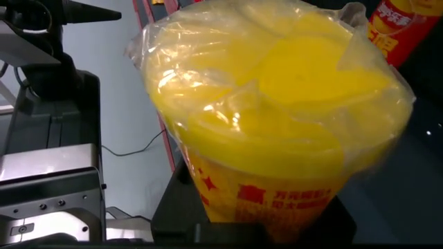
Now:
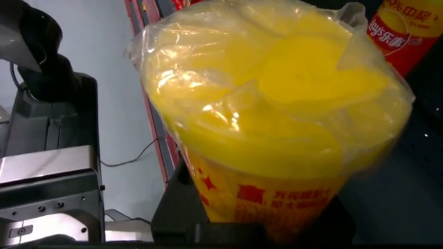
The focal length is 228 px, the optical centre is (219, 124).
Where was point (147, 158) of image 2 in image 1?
[155, 149]
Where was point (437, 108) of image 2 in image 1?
out of view
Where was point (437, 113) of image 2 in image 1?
out of view
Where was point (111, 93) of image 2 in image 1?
[117, 83]
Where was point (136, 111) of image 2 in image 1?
[143, 102]
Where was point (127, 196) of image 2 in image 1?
[134, 187]
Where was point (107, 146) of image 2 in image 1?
[114, 136]
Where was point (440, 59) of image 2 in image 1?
out of view
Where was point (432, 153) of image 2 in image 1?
out of view
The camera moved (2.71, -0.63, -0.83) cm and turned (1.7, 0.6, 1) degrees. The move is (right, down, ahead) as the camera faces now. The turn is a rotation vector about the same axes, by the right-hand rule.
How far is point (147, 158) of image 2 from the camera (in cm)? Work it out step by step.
Same point in image 1: (155, 149)
Lens distortion: small
With the camera's turn undone = (155, 149) rotated by (-1.7, -0.6, -1) degrees = (153, 157)
Parallax in x = 153 - 147 = 6 px, too small to triangulate
Depth by eye ≈ 120.3 cm
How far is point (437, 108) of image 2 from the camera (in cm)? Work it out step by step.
Same point in image 1: out of view, so can't triangulate
Depth by eye ≈ 30.7 cm
